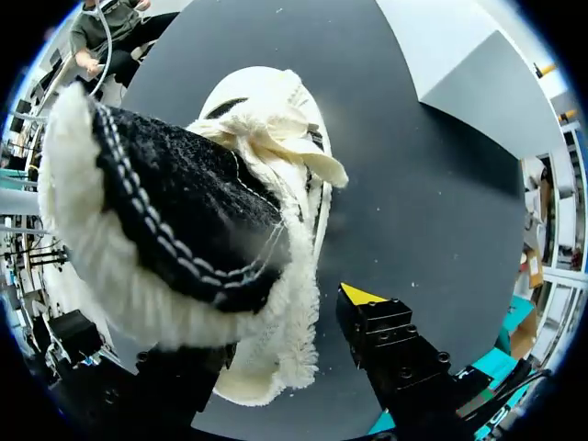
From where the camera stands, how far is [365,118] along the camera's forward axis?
0.151m

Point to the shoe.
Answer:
[185, 211]

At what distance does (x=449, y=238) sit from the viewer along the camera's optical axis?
0.152 meters

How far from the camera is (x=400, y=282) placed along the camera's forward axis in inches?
5.93

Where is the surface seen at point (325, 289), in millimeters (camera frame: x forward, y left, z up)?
(149, -25, -58)

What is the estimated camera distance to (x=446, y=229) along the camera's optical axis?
6.00 inches

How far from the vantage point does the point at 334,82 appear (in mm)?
150

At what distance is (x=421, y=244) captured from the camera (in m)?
0.152

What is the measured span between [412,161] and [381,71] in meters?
0.110

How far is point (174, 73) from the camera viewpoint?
0.147 m

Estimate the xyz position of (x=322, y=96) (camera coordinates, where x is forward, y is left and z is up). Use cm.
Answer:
(15.0, -2.4, 11.0)

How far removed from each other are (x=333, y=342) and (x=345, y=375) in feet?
0.178

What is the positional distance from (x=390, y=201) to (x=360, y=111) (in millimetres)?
86

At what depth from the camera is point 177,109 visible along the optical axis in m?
0.147

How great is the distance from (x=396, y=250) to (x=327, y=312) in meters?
0.080
